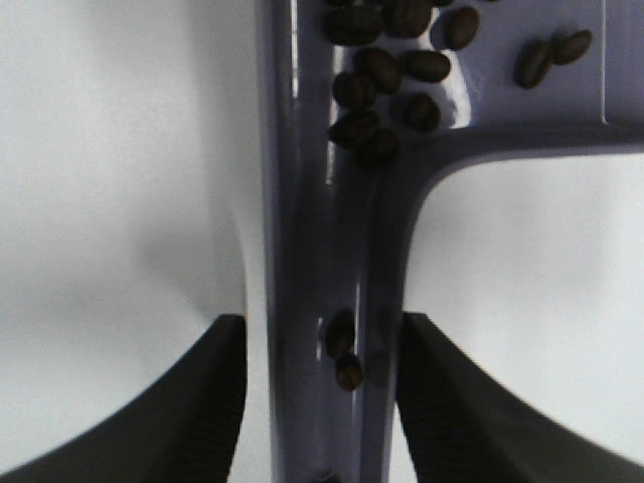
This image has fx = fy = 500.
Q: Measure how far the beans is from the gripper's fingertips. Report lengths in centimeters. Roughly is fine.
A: About 7 cm
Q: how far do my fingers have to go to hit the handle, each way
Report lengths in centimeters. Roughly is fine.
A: 0 cm right, then 2 cm up, then 1 cm forward
